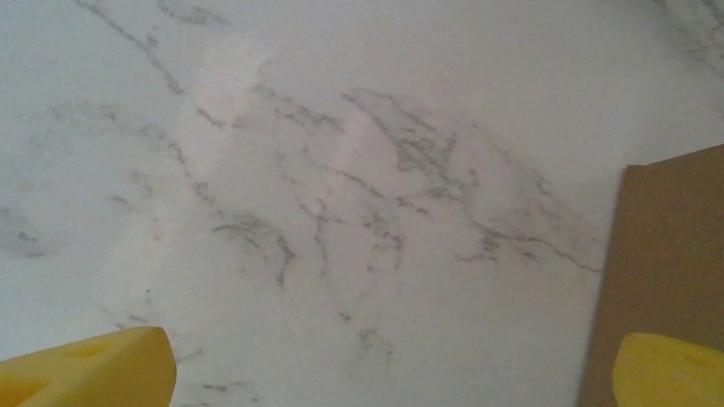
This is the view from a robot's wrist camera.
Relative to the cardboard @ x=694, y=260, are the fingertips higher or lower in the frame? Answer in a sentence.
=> The fingertips are lower in the frame.
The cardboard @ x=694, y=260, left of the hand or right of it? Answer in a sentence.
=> For the cardboard @ x=694, y=260, it's right.
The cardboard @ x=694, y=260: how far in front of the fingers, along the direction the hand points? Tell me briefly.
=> Around 3.3 cm to go.
